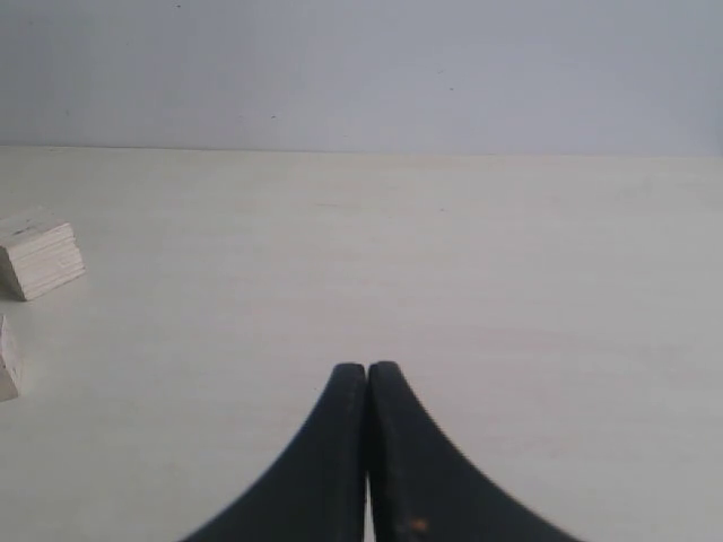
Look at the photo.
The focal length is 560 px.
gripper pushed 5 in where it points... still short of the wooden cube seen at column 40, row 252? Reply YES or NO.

YES

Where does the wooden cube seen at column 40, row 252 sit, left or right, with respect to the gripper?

To line up with the wooden cube seen at column 40, row 252, the gripper must shift left.

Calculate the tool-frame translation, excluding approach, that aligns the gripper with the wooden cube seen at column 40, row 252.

In the gripper's frame, pointing the fingers straight at the wooden cube seen at column 40, row 252 calls for a shift of 9.5 in to the left and 3.1 in down.

